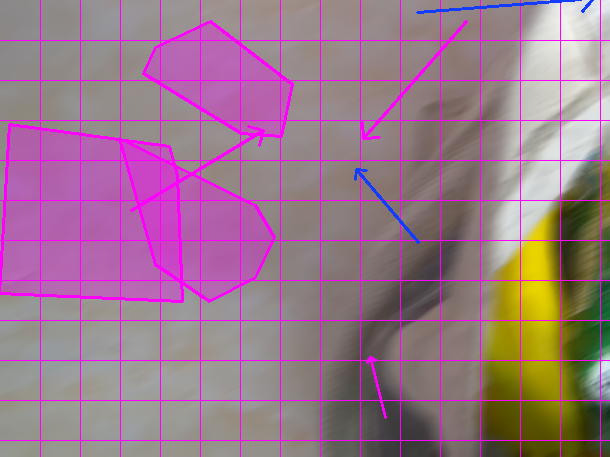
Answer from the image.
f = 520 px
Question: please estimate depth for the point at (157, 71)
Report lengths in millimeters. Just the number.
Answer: 396

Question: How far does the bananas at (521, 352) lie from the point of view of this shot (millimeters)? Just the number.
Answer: 242

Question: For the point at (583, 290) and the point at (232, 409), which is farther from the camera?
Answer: point at (232, 409)

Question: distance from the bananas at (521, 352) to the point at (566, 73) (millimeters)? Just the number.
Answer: 169

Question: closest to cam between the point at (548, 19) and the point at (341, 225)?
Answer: point at (548, 19)

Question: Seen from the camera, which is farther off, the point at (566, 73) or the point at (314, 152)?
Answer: point at (314, 152)

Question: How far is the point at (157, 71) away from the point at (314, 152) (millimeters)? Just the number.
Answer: 118

